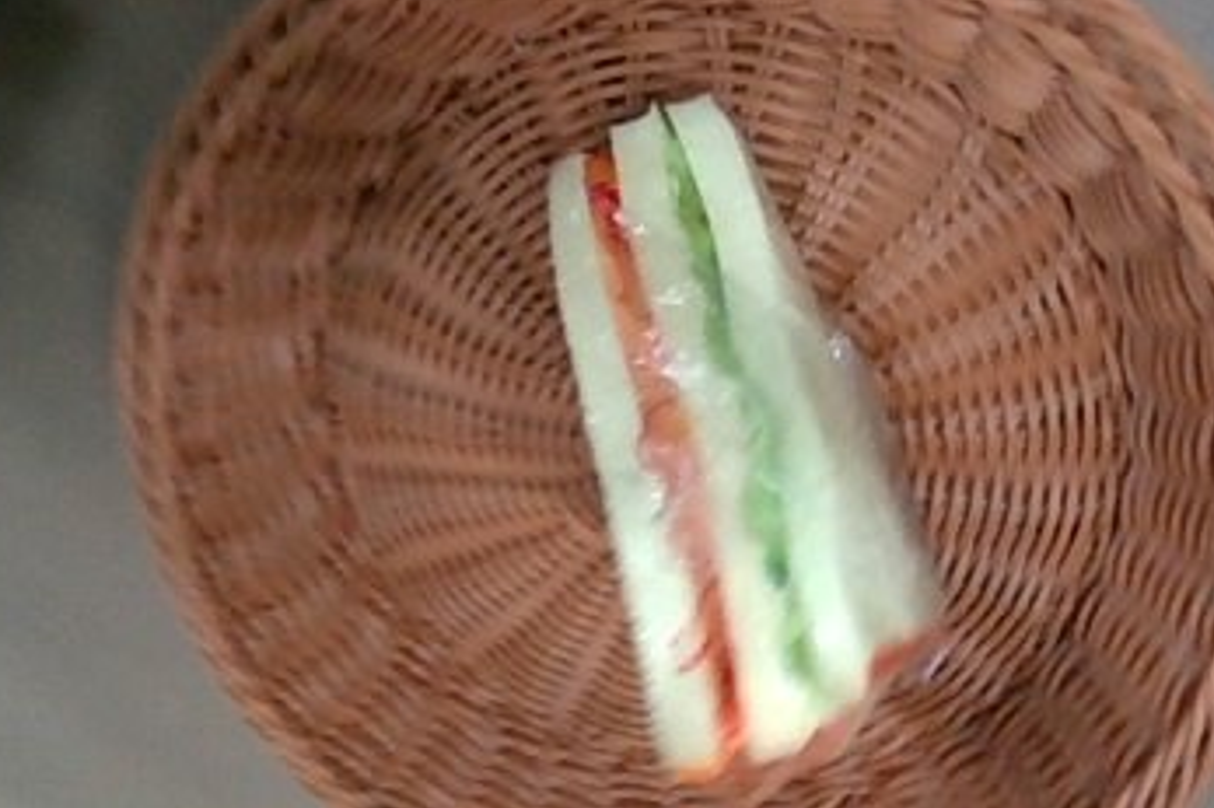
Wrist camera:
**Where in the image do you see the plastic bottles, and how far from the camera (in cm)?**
I can't spot any plastic bottles.

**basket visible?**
yes

